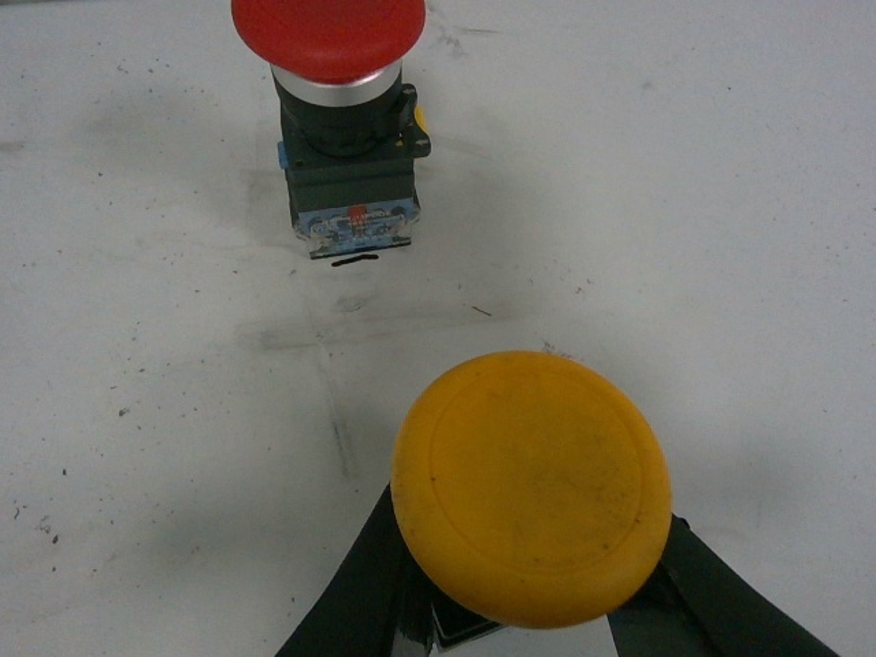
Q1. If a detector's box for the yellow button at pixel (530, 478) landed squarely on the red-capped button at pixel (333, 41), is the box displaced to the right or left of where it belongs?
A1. left

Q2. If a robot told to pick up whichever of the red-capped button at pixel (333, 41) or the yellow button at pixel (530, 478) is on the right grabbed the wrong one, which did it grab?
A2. the red-capped button

